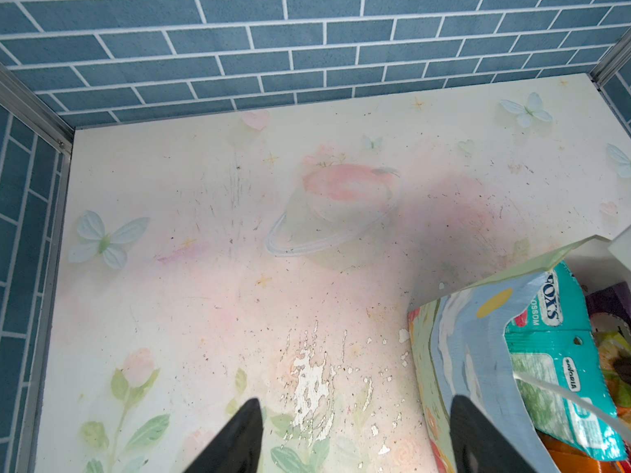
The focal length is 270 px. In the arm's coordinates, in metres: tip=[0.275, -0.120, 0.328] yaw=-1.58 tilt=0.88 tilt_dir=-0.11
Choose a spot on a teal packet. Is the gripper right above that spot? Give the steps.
Teal packet: at (555, 356)
Going straight down, the gripper lands at: (330, 378)
Gap right in the picture ≈ 0.161 m
Gap up in the picture ≈ 0.016 m
Picture right, in the arm's axes = (cos(yaw), sin(yaw)) = (cos(-1.58), sin(-1.58)) = (-0.009, -1.000)
Picture up, in the arm's axes = (-sin(yaw), cos(yaw)) = (1.000, -0.009)
Move = gap right * picture right + gap up * picture up = 0.161 * (-0.009, -1.000) + 0.016 * (1.000, -0.009) = (0.015, -0.161) m
New position = tip + move = (0.275, -0.120) + (0.015, -0.161) = (0.290, -0.281) m
Length of the move = sqrt(0.015^2 + (-0.161)^2) = 0.162 m
Lined up (within 0.02 m)? 0.162 >= 0.02, so no
